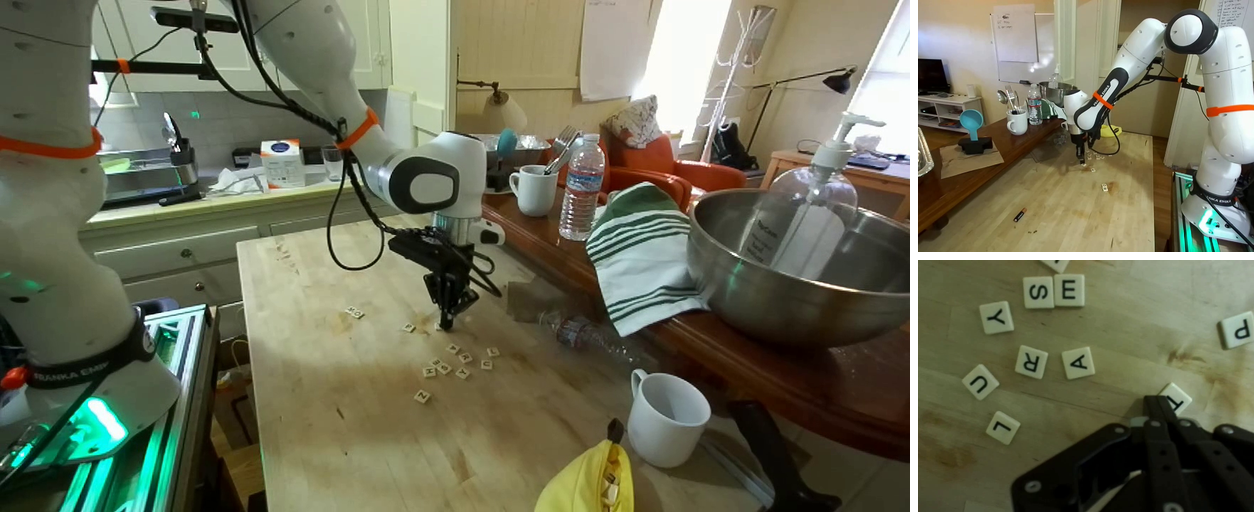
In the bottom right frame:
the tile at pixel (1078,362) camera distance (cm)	16.9
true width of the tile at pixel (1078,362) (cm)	2.0
